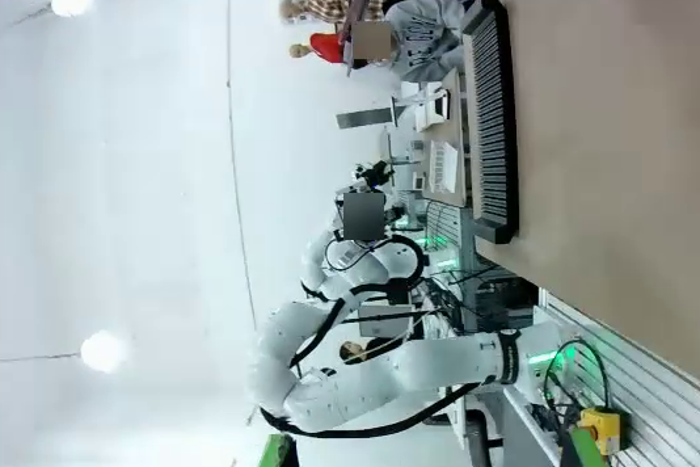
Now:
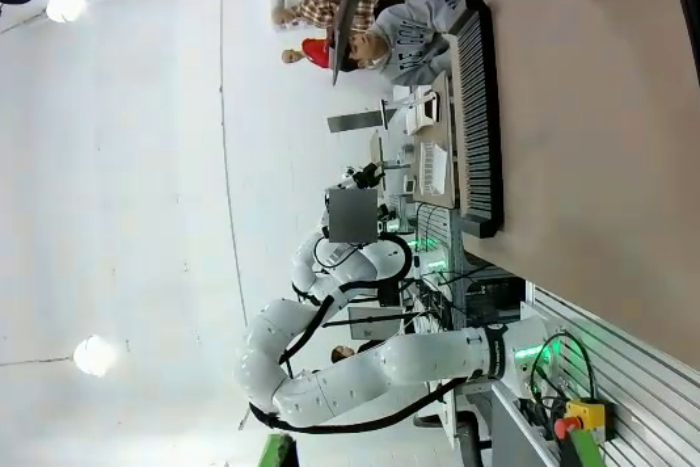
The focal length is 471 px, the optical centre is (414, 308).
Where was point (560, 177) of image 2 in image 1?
[580, 187]
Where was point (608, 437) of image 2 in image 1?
[623, 447]
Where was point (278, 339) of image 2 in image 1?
[289, 342]
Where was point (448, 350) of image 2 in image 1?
[461, 356]
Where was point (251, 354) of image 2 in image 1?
[262, 359]
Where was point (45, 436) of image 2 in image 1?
[51, 431]
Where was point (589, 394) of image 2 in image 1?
[603, 402]
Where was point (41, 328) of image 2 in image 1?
[47, 324]
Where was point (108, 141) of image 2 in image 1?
[114, 136]
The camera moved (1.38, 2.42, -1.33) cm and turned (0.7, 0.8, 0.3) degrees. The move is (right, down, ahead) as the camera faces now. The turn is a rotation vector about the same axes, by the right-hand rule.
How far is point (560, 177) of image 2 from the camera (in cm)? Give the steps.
Match in image 1: (580, 187)
Lens distortion: too large to triangulate
Depth by eye ≈ 61.9 cm
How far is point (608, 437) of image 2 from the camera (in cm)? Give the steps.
Match in image 1: (623, 447)
Lens distortion: too large to triangulate
Depth by eye ≈ 82.1 cm
